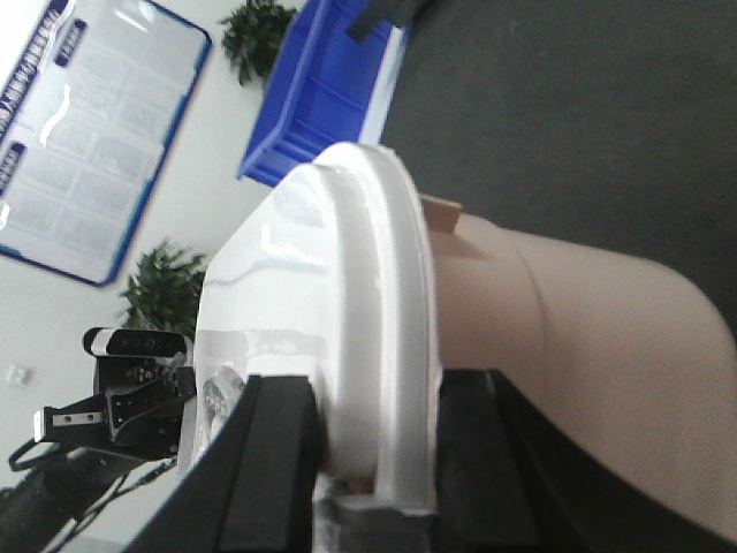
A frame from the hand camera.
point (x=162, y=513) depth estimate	3 in
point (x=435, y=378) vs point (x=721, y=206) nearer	point (x=435, y=378)
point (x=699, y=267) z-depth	13 in
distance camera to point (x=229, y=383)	7 in
